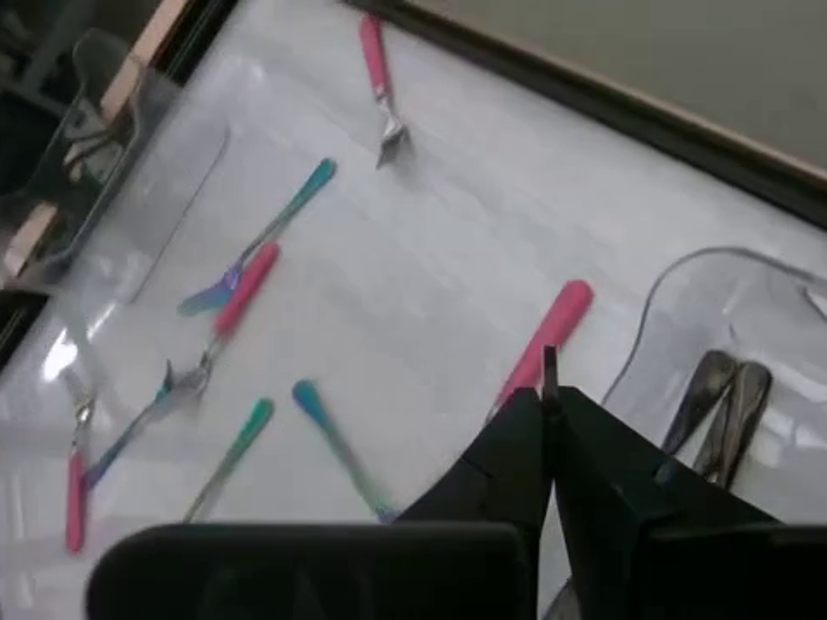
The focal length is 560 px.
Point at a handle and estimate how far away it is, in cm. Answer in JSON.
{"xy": [266, 257], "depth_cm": 51.6}
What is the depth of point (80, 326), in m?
0.650
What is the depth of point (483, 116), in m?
0.444
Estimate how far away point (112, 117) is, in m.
0.711
